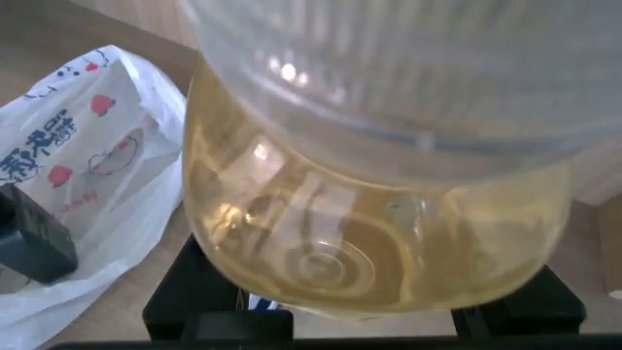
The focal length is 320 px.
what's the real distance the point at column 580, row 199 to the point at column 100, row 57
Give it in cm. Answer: 66.0 cm
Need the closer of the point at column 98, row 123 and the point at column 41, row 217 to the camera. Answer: The point at column 41, row 217
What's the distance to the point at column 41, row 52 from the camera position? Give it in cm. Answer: 56.1 cm
